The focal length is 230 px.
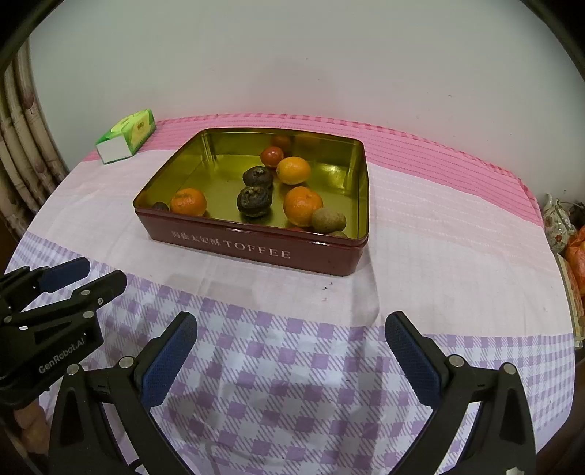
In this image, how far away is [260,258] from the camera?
0.668 feet

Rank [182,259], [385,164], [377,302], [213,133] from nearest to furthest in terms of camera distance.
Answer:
[377,302]
[182,259]
[213,133]
[385,164]

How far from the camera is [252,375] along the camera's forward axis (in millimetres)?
149

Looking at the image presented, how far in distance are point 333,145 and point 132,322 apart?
12.24 inches

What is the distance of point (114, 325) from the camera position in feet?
0.534

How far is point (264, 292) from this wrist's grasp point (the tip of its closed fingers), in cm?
6.7

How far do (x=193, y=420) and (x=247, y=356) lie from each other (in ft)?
0.237

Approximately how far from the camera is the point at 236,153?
0.313 meters

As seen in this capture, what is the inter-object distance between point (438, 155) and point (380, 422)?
0.437 m

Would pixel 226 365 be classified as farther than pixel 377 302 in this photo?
No

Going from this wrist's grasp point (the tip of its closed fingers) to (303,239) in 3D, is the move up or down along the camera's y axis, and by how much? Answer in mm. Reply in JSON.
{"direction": "up", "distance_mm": 43}

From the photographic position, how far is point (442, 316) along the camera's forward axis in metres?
0.172

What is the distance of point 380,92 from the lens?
334 mm

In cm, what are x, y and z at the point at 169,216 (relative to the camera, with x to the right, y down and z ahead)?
(-11.1, -2.9, 18.4)

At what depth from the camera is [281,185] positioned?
274 mm

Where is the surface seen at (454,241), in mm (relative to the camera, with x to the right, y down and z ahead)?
(202, -8, 224)

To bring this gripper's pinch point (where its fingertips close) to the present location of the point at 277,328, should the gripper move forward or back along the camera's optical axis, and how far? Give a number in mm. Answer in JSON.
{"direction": "forward", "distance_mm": 43}

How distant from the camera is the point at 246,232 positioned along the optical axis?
6.95 inches

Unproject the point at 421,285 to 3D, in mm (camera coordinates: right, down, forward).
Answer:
(127, 37, 192)

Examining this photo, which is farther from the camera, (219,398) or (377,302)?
(377,302)

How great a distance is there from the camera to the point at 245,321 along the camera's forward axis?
17.5 centimetres

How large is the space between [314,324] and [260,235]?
83 mm

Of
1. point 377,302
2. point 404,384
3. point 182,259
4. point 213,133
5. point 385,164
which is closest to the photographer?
point 404,384

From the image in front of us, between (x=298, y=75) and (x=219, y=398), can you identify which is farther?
(x=298, y=75)

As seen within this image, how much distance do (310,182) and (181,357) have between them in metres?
0.246

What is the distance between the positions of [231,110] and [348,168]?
31.9 cm

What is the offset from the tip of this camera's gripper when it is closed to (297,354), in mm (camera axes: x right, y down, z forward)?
(4, 46, 30)
